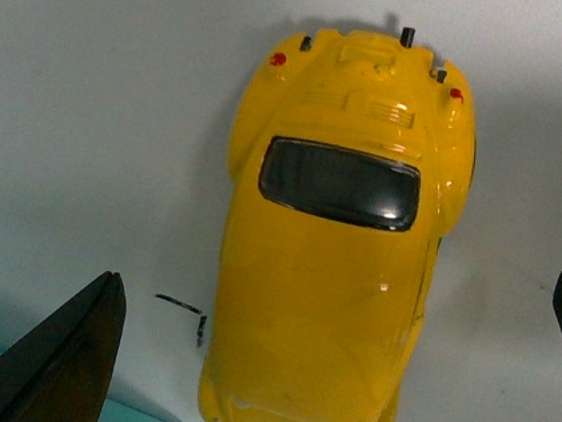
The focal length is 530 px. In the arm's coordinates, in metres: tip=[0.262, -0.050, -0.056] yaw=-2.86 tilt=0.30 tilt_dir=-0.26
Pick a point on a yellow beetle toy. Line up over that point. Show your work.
Yellow beetle toy: pixel (338, 263)
Spot straight below the gripper: (329, 276)
Offset right in the picture ≈ 0.002 m
Offset up in the picture ≈ 0.012 m
Picture right, in the arm's axes = (cos(yaw), sin(yaw)) = (cos(-2.86), sin(-2.86)) = (-0.961, -0.278)
Picture up, in the arm's axes = (-sin(yaw), cos(yaw)) = (0.278, -0.961)
Move = offset right · picture right + offset up · picture up = 0.002 · (-0.961, -0.278) + 0.012 · (0.278, -0.961) = (0.001, -0.012) m
Goal = tip + move = (0.262, -0.050) + (0.001, -0.012) = (0.263, -0.062) m
Distance to move = √(0.001² + (-0.012)²) = 0.012 m
Lined up already (within 0.02 m)? 0.012 < 0.02, so yes
